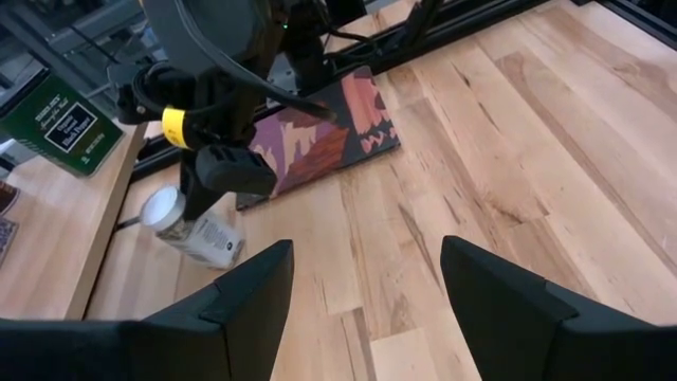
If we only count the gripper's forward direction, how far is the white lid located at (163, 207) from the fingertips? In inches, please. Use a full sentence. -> Along the gripper's pointing direction, the white lid located at (163, 207) lies ahead of the fingertips by 7.7 inches.
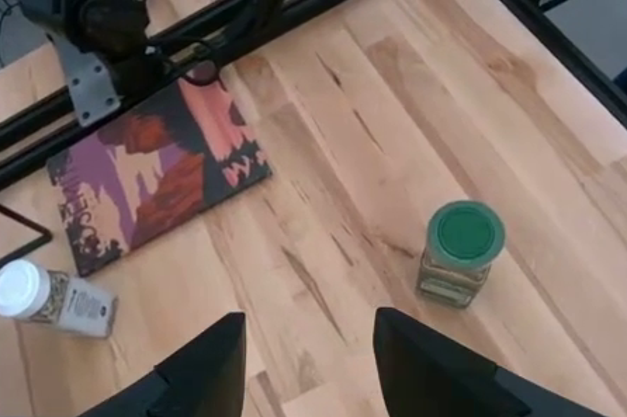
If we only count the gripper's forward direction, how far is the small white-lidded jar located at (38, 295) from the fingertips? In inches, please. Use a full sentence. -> Along the gripper's pointing direction, the small white-lidded jar located at (38, 295) lies ahead of the fingertips by 8.2 inches.
